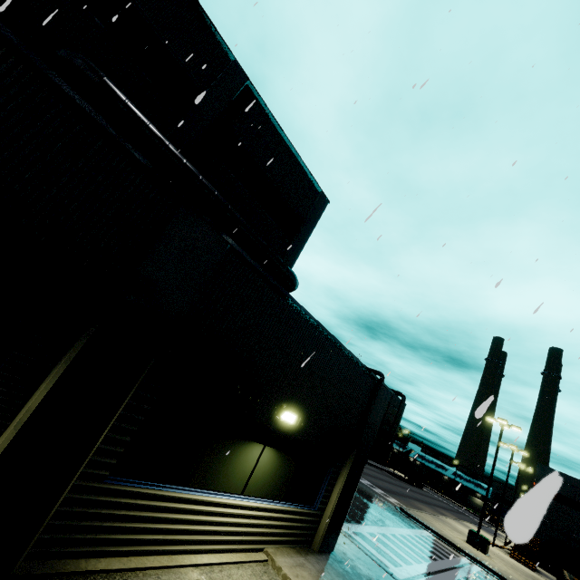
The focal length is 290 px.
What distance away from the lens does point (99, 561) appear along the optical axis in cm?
422

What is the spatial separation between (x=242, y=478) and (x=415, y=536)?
57.3ft

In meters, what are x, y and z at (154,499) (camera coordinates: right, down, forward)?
(-2.23, 3.45, 4.77)

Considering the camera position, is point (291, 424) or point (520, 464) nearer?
point (291, 424)

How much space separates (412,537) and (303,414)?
51.9 feet

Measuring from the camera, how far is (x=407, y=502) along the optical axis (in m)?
29.7

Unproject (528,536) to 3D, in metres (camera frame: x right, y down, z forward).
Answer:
(0.25, 0.26, 0.31)

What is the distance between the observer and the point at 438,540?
63.7 ft

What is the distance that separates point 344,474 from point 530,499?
9781mm

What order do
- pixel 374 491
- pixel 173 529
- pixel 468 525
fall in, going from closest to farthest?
pixel 173 529
pixel 374 491
pixel 468 525

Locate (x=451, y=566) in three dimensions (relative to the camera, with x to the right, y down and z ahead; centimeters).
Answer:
(828, 1417, 1484)

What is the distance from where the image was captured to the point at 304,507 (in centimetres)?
766

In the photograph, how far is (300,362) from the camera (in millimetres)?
6875

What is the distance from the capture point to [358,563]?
8.60 meters

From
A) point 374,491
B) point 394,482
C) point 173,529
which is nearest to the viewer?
point 173,529

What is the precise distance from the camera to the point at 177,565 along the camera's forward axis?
4.95 meters

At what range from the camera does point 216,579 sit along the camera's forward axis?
5180mm

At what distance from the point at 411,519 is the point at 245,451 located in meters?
22.5

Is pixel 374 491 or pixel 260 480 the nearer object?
pixel 260 480

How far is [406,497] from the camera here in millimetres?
33031

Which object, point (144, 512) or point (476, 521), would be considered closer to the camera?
point (144, 512)

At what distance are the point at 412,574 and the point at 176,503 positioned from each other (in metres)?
11.3

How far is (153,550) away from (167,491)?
970 mm
